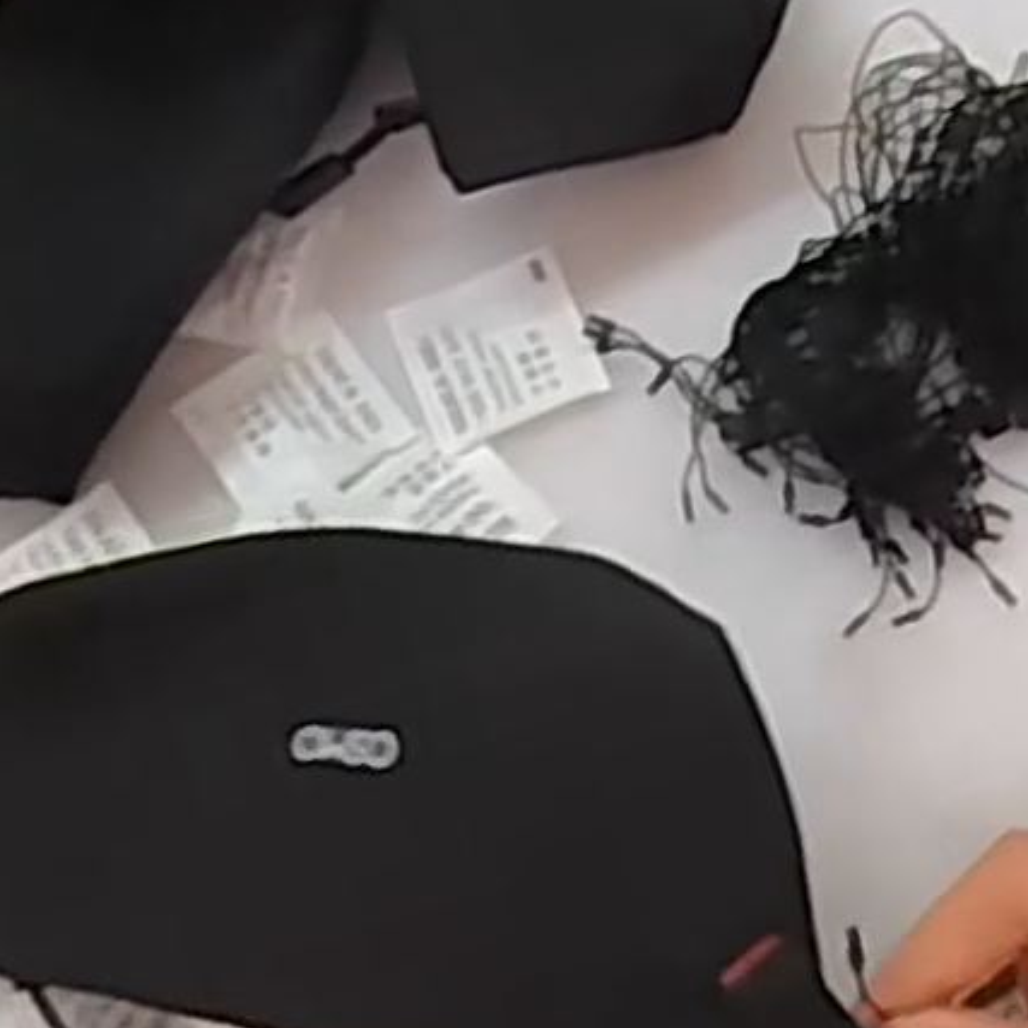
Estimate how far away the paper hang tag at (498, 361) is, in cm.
41.6
